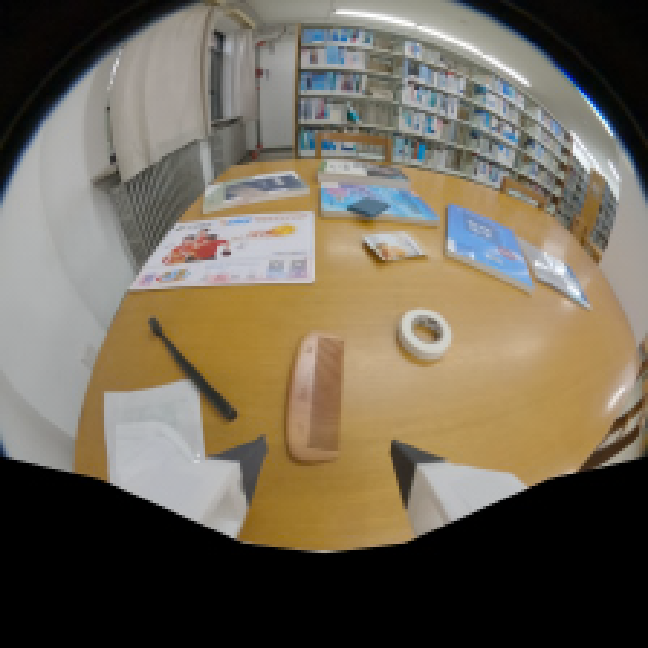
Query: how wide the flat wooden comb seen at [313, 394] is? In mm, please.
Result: 47 mm
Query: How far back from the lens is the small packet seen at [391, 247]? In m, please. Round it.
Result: 0.39 m
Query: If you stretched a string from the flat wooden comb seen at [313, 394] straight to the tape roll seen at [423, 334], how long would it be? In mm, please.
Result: 152 mm
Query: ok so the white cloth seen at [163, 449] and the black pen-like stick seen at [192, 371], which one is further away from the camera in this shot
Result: The black pen-like stick
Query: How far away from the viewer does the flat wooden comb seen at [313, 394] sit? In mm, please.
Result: 236 mm
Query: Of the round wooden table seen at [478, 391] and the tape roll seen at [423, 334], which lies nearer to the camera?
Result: The round wooden table
